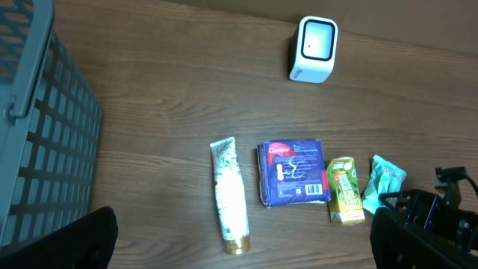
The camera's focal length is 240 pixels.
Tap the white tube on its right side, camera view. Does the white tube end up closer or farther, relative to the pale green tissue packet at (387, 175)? farther
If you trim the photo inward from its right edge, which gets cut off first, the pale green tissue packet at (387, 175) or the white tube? the pale green tissue packet
